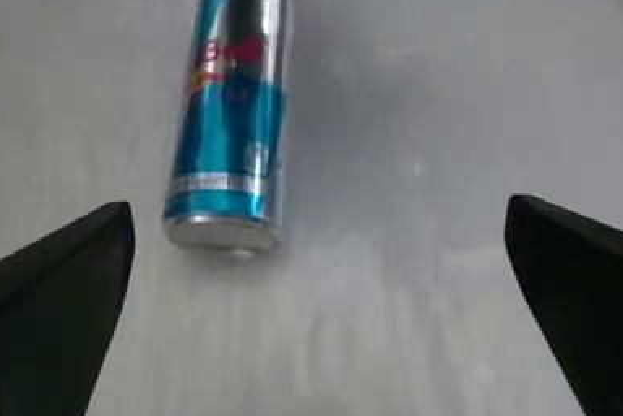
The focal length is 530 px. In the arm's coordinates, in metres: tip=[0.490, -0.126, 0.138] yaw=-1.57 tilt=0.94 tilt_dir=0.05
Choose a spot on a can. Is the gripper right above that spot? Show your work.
Can: at (227, 166)
Spot straight below the gripper: (319, 358)
Error right in the picture ≈ -0.034 m
Error up in the picture ≈ 0.063 m
Picture right, in the arm's axes = (cos(yaw), sin(yaw)) = (cos(-1.57), sin(-1.57)) = (0.001, -1.000)
Picture up, in the arm's axes = (-sin(yaw), cos(yaw)) = (1.000, 0.001)
Move = error right * picture right + error up * picture up = -0.034 * (0.001, -1.000) + 0.063 * (1.000, 0.001) = (0.063, 0.034) m
New position = tip + move = (0.490, -0.126) + (0.063, 0.034) = (0.553, -0.092) m
Length of the move = sqrt(0.063^2 + 0.034^2) = 0.072 m
Lined up (within 0.02 m)? 0.072 >= 0.02, so no
